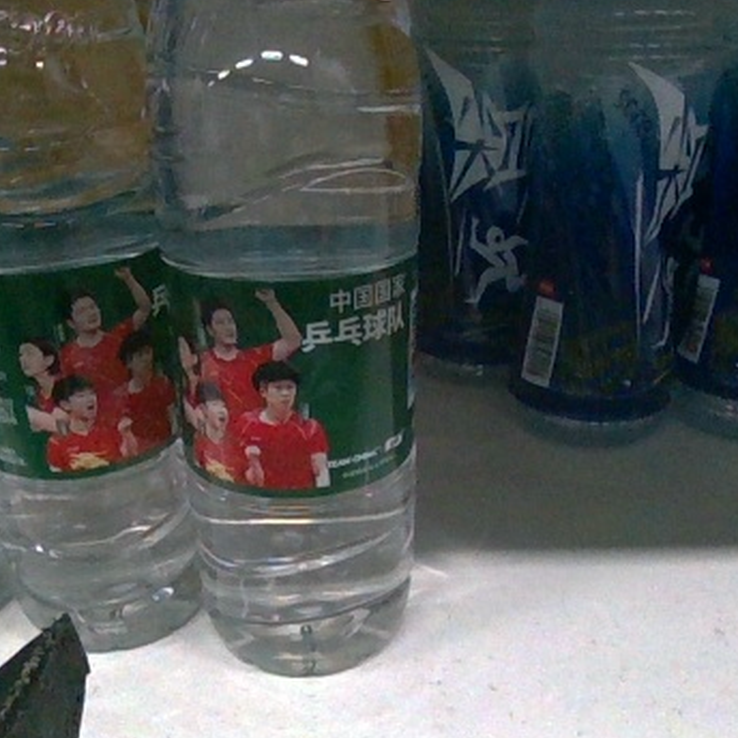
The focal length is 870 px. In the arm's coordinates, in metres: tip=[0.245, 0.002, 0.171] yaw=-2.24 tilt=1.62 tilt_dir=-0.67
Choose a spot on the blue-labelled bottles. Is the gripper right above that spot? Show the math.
Blue-labelled bottles: pixel (659, 232)
Going straight down, the gripper lands: below the image
Gap right in the image: about 0.105 m
Gap up in the image: about 0.248 m
Image right, in the arm's axes = (cos(yaw), sin(yaw)) = (cos(-2.24), sin(-2.24)) = (-0.620, -0.784)
Image up, in the arm's axes = (-sin(yaw), cos(yaw)) = (0.784, -0.620)
Move = gap right * image right + gap up * image up = 0.105 * (-0.620, -0.784) + 0.248 * (0.784, -0.620) = (0.129, -0.236) m
New position = tip + move = (0.245, 0.002) + (0.129, -0.236) = (0.374, -0.234) m
Distance to move = sqrt(0.129^2 + (-0.236)^2) = 0.269 m
Lined up (within 0.02 m)? 0.269 >= 0.02, so no
